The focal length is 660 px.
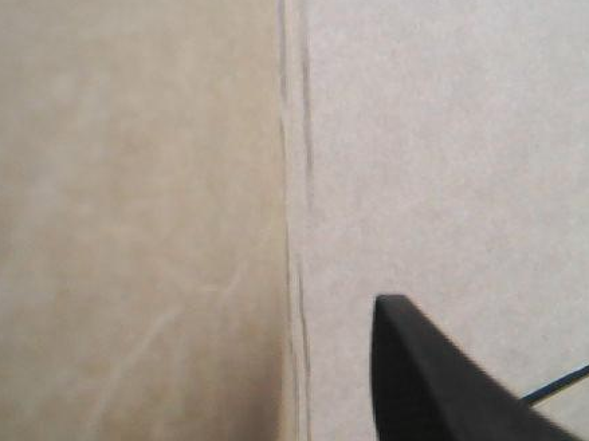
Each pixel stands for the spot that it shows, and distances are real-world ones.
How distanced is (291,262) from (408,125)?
44mm

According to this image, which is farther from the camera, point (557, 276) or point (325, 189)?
point (557, 276)

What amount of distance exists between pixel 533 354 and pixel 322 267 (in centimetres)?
9.3

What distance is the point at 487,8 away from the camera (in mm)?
165

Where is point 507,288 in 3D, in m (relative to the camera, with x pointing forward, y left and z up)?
(0.200, -0.062, -0.020)

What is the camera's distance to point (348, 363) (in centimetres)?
17.3

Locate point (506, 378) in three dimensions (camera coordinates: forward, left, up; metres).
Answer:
(0.212, -0.065, -0.048)

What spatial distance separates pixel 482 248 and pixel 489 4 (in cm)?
6.6

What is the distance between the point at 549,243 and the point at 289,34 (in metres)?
0.11

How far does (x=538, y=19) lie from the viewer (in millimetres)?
176

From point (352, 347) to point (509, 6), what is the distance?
96 millimetres

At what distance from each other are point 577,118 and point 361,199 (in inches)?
3.13

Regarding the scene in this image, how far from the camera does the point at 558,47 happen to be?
0.18 meters

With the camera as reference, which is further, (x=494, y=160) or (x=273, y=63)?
(x=494, y=160)

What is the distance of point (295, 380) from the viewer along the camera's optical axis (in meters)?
0.16

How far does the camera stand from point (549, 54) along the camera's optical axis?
18.3 cm

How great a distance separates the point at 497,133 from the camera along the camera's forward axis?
0.18 meters

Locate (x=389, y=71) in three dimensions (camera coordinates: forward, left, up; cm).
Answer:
(15.4, -2.2, 3.5)

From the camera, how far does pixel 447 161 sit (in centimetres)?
17.3

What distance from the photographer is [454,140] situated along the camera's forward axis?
17.2 cm

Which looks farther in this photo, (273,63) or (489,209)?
(489,209)
